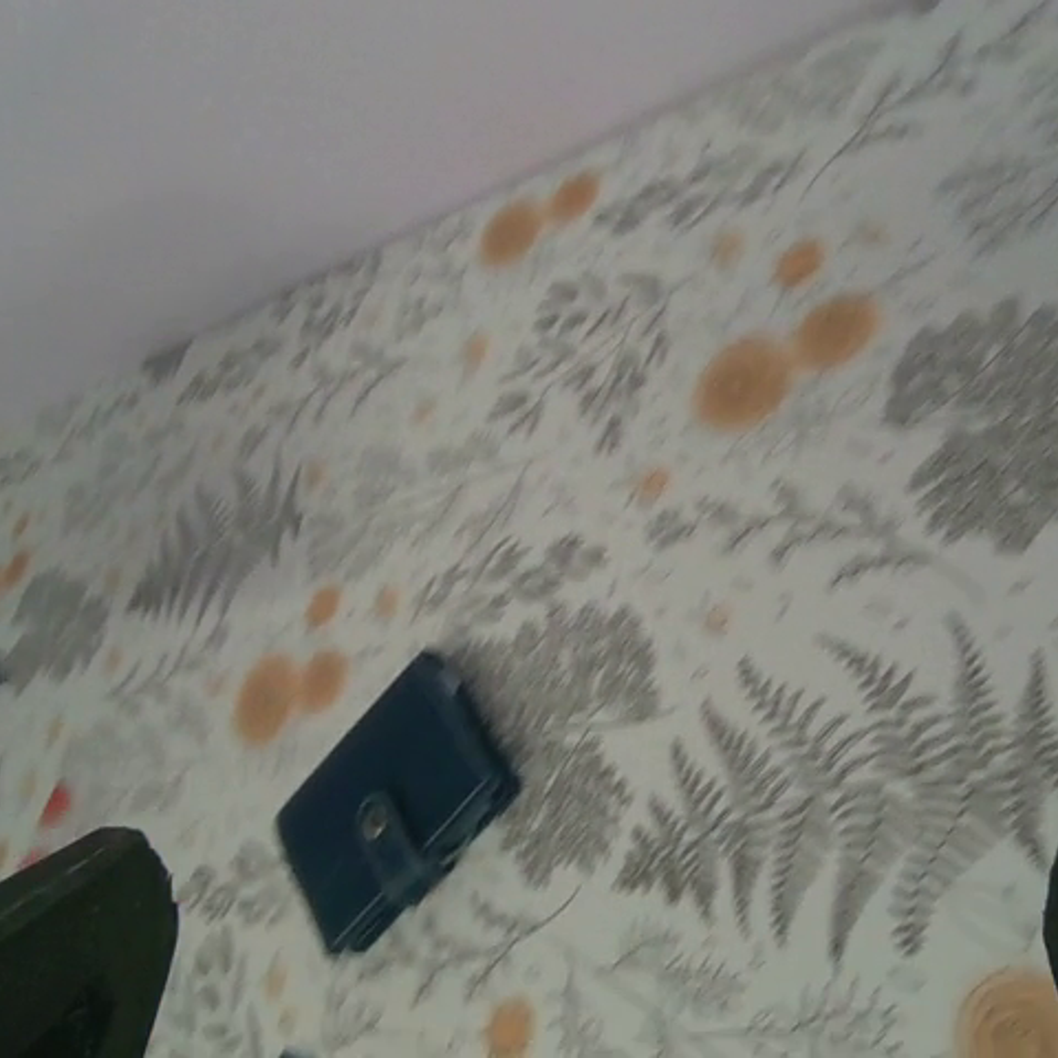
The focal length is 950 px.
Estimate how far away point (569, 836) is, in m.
0.34
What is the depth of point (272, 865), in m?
0.42
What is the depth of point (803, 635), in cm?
31.9
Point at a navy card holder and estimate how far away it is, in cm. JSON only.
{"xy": [411, 787], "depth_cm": 36.7}
